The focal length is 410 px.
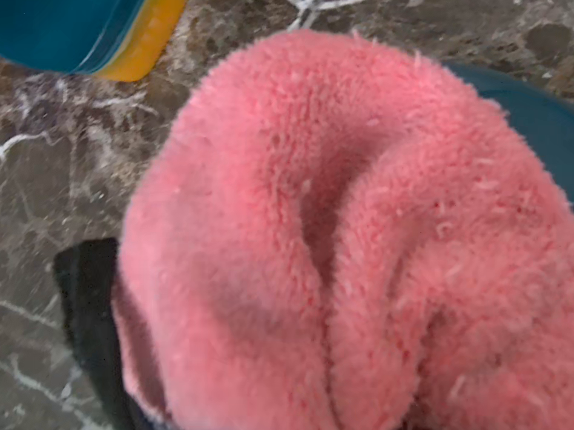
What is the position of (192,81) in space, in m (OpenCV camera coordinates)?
(-0.054, -0.074, 0.243)

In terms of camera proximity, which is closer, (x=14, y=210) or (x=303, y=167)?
(x=303, y=167)

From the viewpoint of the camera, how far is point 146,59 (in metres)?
0.251

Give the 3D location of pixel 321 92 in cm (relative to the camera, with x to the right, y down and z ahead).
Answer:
(0.7, -2.4, 8.1)

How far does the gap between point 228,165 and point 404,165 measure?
1.37 inches

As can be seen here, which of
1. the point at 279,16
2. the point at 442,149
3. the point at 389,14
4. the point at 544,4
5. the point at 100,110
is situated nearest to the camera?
the point at 442,149

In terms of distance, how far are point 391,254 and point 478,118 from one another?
0.103 ft

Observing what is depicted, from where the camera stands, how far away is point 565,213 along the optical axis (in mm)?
79

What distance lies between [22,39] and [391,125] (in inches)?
8.16

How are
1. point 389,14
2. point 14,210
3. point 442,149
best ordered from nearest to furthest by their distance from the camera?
1. point 442,149
2. point 389,14
3. point 14,210

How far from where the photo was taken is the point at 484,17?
15.7cm

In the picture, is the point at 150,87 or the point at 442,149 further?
the point at 150,87

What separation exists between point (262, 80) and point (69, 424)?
298 mm

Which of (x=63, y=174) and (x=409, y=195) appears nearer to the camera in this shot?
(x=409, y=195)

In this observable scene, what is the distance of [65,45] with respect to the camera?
0.221 m

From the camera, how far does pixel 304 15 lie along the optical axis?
0.203 m

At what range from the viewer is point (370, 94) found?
81 mm

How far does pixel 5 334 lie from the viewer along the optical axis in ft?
1.111

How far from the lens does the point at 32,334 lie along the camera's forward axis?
32.1 centimetres

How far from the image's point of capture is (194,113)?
8.5 cm

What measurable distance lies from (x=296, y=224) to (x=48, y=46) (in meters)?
0.201

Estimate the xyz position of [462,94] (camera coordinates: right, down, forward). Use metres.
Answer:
(0.036, -0.023, 0.078)

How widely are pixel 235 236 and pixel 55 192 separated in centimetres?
27.4
